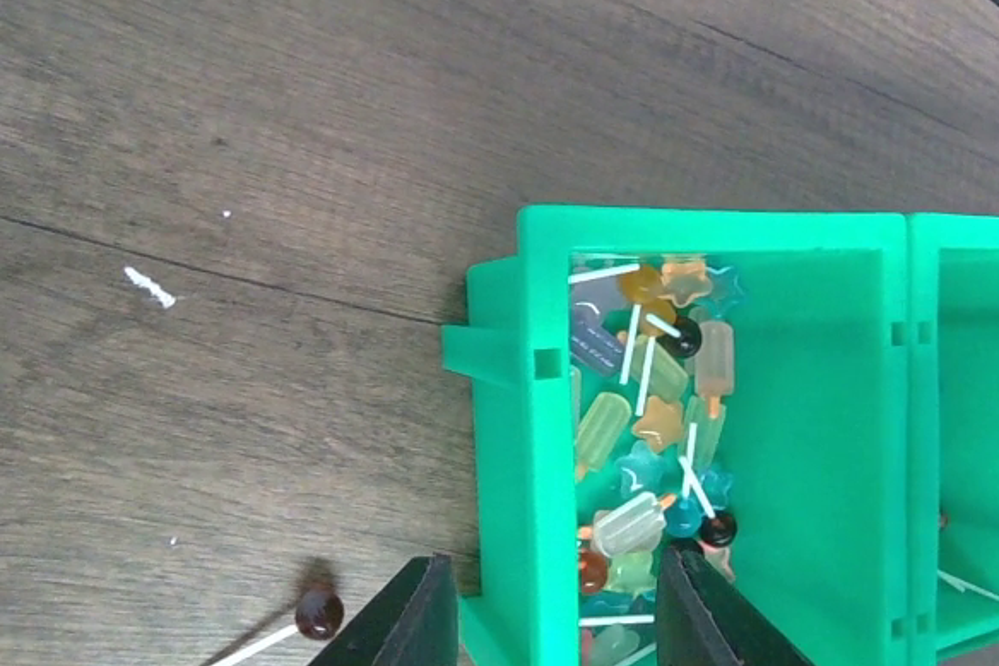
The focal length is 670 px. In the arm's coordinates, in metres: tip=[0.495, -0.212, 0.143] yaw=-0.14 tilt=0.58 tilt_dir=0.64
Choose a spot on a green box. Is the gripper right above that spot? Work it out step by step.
Green box: pixel (873, 312)
Spot straight below the gripper: (384, 445)
Offset right in the image ≈ 0.128 m
Offset up in the image ≈ 0.040 m
Image right, in the arm's axes = (cos(yaw), sin(yaw)) = (cos(-0.14), sin(-0.14)) = (0.990, -0.140)
Image up, in the arm's axes = (-sin(yaw), cos(yaw)) = (0.140, 0.990)
Move = offset right × image right + offset up × image up = 0.128 × (0.990, -0.140) + 0.040 × (0.140, 0.990) = (0.132, 0.022) m
Goal = tip + move = (0.495, -0.212) + (0.132, 0.022) = (0.627, -0.190) m
Distance to move = √(0.132² + 0.022²) = 0.134 m
Lined up (within 0.02 m)? 0.134 ≥ 0.02, so no
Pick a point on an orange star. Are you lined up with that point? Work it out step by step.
Orange star: pixel (659, 427)
Spot straight below the gripper: (384, 445)
Offset right in the image ≈ 0.098 m
Offset up in the image ≈ 0.000 m
Image right, in the arm's axes = (cos(yaw), sin(yaw)) = (cos(-0.14), sin(-0.14)) = (0.990, -0.140)
Image up, in the arm's axes = (-sin(yaw), cos(yaw)) = (0.140, 0.990)
Move = offset right × image right + offset up × image up = 0.098 × (0.990, -0.140) + 0.000 × (0.140, 0.990) = (0.097, -0.014) m
Goal = tip + move = (0.495, -0.212) + (0.097, -0.014) = (0.592, -0.226) m
Distance to move = √(0.097² + (-0.014)²) = 0.098 m
Lined up (within 0.02 m)? 0.098 ≥ 0.02, so no
